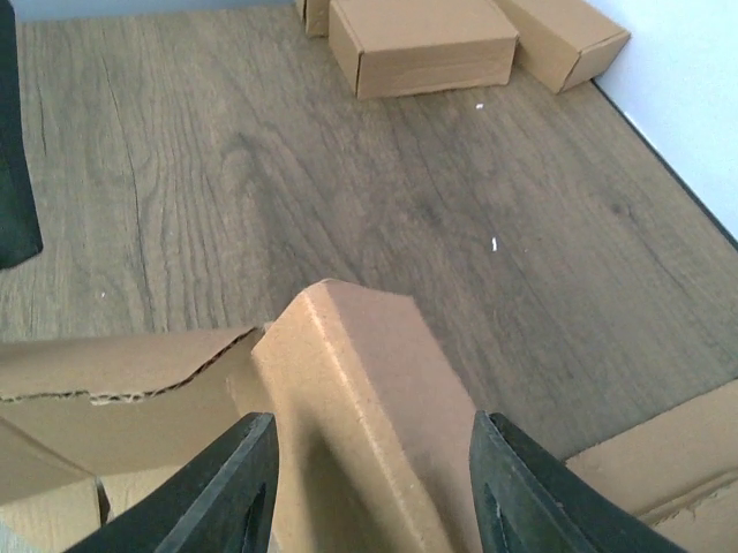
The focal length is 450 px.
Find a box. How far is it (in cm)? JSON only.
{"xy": [408, 46], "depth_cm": 43.7}
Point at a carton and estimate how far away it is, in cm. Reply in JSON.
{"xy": [358, 415], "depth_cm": 9.5}
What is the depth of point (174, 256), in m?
0.348
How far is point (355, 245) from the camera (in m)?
0.374
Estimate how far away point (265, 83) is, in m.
0.460
